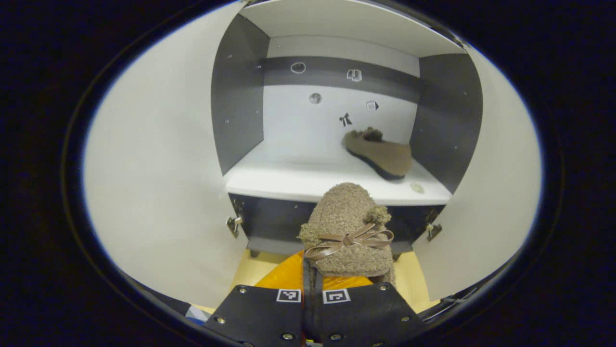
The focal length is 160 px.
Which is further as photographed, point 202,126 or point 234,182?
point 234,182

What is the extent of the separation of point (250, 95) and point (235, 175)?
25.8cm

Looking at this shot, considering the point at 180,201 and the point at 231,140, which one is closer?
the point at 180,201

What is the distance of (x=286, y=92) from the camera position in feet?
1.427

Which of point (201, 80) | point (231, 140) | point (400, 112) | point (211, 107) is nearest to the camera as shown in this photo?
point (201, 80)

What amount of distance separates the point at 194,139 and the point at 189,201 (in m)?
0.114

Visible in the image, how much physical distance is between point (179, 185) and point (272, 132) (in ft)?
1.337

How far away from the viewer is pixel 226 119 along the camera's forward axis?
0.282 metres

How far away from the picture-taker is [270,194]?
1.050 ft

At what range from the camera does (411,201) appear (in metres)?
0.294

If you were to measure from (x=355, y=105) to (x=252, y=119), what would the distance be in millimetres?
336

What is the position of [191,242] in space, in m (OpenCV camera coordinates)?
(-0.200, 0.129, 0.179)

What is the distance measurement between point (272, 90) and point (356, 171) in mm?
401

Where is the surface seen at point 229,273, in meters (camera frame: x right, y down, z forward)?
(-0.212, 0.292, 0.284)

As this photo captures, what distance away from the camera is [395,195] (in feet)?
1.014

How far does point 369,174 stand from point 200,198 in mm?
389

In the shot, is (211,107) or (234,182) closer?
(211,107)

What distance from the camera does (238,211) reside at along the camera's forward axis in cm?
36.4

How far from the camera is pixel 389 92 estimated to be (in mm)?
398

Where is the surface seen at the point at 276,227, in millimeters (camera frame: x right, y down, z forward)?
(-114, 208, 501)

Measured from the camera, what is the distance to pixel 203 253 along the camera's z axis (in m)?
0.206

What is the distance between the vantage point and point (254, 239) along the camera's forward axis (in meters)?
0.447

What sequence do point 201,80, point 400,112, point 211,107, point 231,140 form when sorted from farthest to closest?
1. point 400,112
2. point 231,140
3. point 211,107
4. point 201,80
